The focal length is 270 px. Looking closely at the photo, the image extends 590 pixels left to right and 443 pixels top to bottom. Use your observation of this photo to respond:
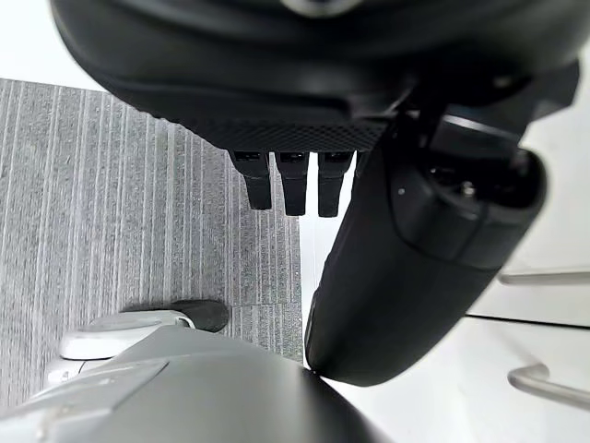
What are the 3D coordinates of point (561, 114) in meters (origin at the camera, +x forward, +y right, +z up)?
(0.159, 0.147, 0.069)

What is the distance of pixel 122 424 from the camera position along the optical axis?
2.07 inches

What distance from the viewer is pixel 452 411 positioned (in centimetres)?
23.3

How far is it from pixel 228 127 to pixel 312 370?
7.4cm

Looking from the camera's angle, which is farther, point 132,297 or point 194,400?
point 132,297

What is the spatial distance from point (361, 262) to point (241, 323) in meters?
0.55

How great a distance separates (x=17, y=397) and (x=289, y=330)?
0.46 m

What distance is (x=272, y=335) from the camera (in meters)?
0.57

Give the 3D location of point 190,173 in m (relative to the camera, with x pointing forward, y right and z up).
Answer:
(0.562, -0.242, 0.126)

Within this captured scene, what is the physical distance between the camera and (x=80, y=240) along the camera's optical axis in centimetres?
48.8

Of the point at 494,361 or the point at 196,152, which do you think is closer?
the point at 494,361

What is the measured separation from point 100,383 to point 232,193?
0.54 m

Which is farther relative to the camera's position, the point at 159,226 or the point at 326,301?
the point at 159,226

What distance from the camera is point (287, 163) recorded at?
124 mm

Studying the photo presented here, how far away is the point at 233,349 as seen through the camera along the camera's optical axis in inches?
3.42

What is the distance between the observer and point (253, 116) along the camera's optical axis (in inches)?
2.21

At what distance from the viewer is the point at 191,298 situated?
53.0cm

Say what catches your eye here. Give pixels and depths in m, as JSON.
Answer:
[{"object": "grey striped floor", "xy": [112, 203], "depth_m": 0.511}]
